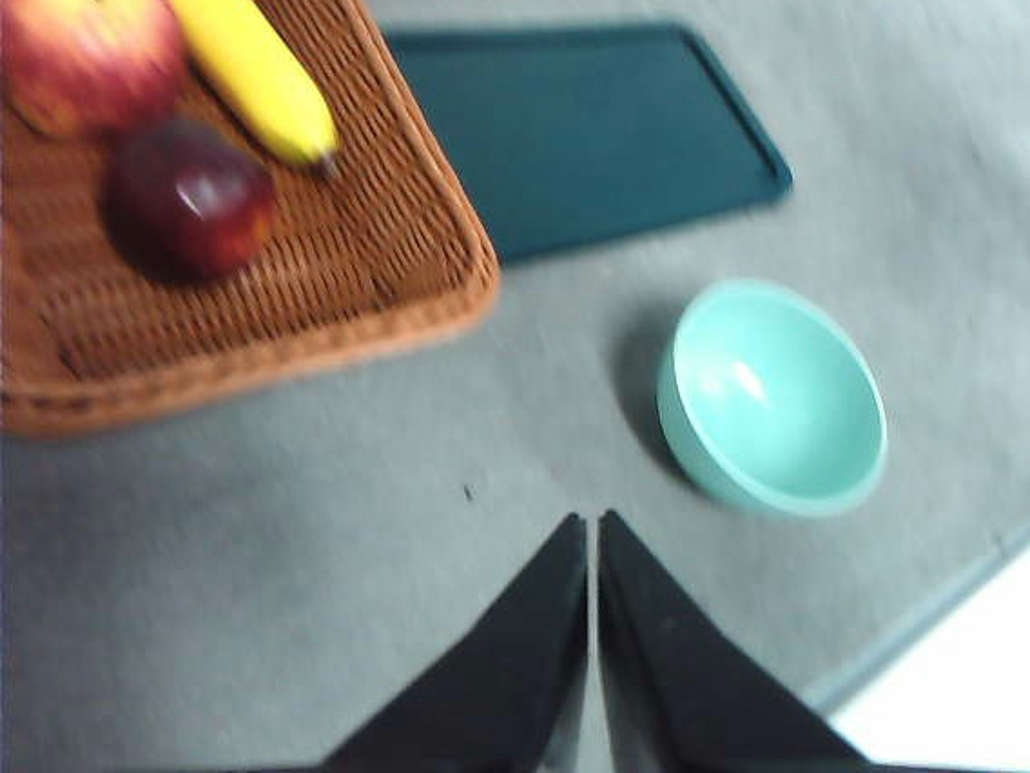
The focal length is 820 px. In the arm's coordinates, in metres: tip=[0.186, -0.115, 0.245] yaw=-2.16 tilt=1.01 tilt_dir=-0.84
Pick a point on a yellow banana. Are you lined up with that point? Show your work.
Yellow banana: at (220, 26)
Spot straight below the gripper: (369, 761)
Error right in the picture ≈ -0.117 m
Error up in the picture ≈ 0.276 m
Picture right, in the arm's axes = (cos(yaw), sin(yaw)) = (cos(-2.16), sin(-2.16)) = (-0.556, -0.831)
Picture up, in the arm's axes = (-sin(yaw), cos(yaw)) = (0.831, -0.556)
Move = error right * picture right + error up * picture up = -0.117 * (-0.556, -0.831) + 0.276 * (0.831, -0.556) = (0.294, -0.056) m
New position = tip + move = (0.186, -0.115) + (0.294, -0.056) = (0.480, -0.171) m
Distance to move = sqrt(0.294^2 + (-0.056)^2) = 0.299 m
Lined up (within 0.02 m)? 0.299 >= 0.02, so no
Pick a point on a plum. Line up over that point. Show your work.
Plum: at (189, 195)
Spot straight below the gripper: (369, 761)
Error right in the picture ≈ -0.102 m
Error up in the picture ≈ 0.171 m
Picture right, in the arm's axes = (cos(yaw), sin(yaw)) = (cos(-2.16), sin(-2.16)) = (-0.556, -0.831)
Picture up, in the arm's axes = (-sin(yaw), cos(yaw)) = (0.831, -0.556)
Move = error right * picture right + error up * picture up = -0.102 * (-0.556, -0.831) + 0.171 * (0.831, -0.556) = (0.199, -0.010) m
New position = tip + move = (0.186, -0.115) + (0.199, -0.010) = (0.385, -0.125) m
Distance to move = sqrt(0.199^2 + (-0.010)^2) = 0.199 m
Lined up to begin with (within 0.02 m)? 0.199 >= 0.02, so no
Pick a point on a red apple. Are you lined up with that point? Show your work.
Red apple: at (86, 42)
Spot straight below the gripper: (369, 761)
Error right in the picture ≈ -0.152 m
Error up in the picture ≈ 0.222 m
Picture right, in the arm's axes = (cos(yaw), sin(yaw)) = (cos(-2.16), sin(-2.16)) = (-0.556, -0.831)
Picture up, in the arm's axes = (-sin(yaw), cos(yaw)) = (0.831, -0.556)
Move = error right * picture right + error up * picture up = -0.152 * (-0.556, -0.831) + 0.222 * (0.831, -0.556) = (0.269, 0.003) m
New position = tip + move = (0.186, -0.115) + (0.269, 0.003) = (0.455, -0.112) m
Distance to move = sqrt(0.269^2 + 0.003^2) = 0.269 m
Lined up (within 0.02 m)? 0.269 >= 0.02, so no
